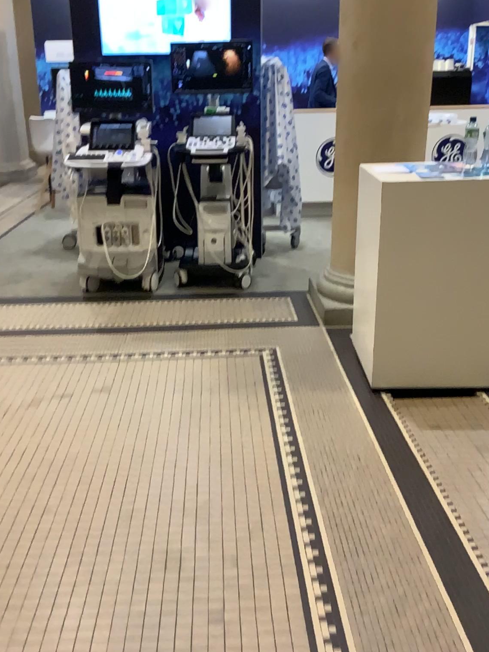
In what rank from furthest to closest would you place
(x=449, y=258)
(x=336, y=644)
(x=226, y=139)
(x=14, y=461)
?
1. (x=226, y=139)
2. (x=449, y=258)
3. (x=14, y=461)
4. (x=336, y=644)

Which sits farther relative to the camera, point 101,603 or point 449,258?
point 449,258

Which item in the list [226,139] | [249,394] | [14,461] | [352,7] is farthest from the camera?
[226,139]

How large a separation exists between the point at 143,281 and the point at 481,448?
8.97 ft

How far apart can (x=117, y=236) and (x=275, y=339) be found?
1.56m

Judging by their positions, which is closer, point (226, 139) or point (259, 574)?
point (259, 574)

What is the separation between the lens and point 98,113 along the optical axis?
4711mm

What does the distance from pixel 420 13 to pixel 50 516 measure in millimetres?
3101

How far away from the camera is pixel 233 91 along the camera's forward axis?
4871mm

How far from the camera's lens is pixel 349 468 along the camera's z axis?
2626mm

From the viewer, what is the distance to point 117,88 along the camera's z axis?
15.1 ft

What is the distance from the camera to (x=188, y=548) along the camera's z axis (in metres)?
2.19

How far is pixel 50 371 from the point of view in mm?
3573

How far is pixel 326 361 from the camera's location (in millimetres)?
3631

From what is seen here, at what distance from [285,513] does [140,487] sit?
0.54 m

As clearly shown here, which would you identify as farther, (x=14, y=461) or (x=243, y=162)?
(x=243, y=162)

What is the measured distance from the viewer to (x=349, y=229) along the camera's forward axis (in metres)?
4.12

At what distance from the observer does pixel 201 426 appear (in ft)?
9.78

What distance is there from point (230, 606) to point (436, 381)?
168cm

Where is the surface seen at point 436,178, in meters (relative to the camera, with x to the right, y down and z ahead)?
(0.82, -0.63, 2.93)

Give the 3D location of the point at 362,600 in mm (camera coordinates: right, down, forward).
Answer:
(333, 774, 1969)

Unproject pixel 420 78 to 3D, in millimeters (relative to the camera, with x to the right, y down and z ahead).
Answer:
(975, -1372, 3781)

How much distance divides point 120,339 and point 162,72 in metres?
1.94
